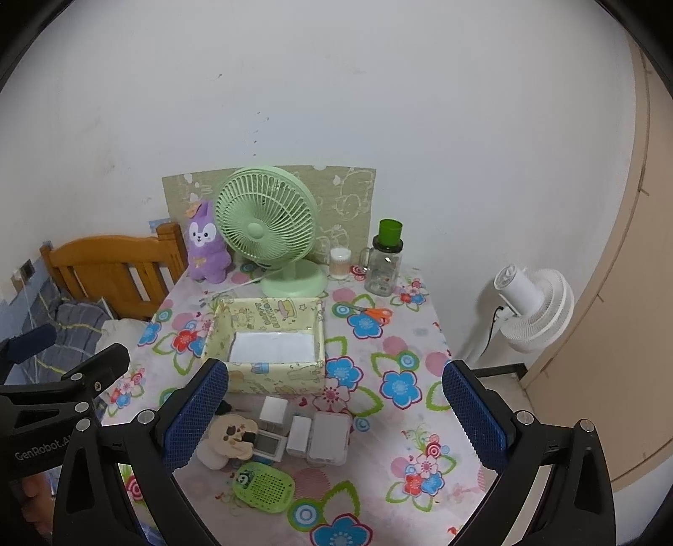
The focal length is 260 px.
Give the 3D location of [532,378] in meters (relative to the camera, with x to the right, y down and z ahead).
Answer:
(1.131, 0.518, 1.093)

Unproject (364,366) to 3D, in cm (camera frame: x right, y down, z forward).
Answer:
(5.8, 15.5, 49.0)

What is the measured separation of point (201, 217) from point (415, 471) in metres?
0.75

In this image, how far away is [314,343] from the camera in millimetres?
493

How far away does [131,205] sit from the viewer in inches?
24.44

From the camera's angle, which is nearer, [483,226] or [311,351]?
[311,351]

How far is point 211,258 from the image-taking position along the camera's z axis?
0.64m

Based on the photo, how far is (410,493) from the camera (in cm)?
29.2

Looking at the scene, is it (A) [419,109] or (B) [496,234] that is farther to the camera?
(B) [496,234]

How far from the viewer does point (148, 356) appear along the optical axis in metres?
0.46

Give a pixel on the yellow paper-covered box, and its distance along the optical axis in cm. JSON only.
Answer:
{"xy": [269, 347], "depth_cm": 50.2}

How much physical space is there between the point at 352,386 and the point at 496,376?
1.29 meters

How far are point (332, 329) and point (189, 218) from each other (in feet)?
1.63

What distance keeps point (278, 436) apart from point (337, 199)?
1.852 ft

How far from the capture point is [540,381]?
3.383 feet

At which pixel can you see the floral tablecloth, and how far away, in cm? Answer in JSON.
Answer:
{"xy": [403, 336], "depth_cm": 55.3}

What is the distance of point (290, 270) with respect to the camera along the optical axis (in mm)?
652

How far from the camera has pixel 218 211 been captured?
0.47m

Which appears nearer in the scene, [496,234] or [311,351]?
[311,351]
